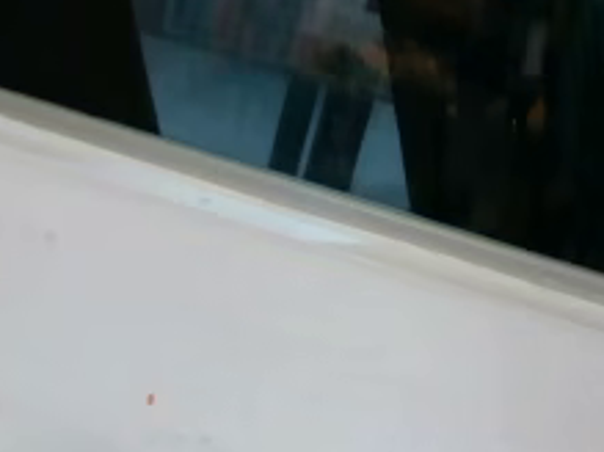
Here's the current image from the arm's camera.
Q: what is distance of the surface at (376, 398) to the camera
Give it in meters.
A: 0.711
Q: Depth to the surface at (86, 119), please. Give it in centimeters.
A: 71.5
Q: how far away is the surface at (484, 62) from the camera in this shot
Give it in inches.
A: 25.4
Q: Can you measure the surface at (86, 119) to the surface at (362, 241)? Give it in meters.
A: 0.238
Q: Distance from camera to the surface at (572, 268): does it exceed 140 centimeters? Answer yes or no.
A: no
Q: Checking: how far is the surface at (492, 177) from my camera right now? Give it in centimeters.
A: 67.2
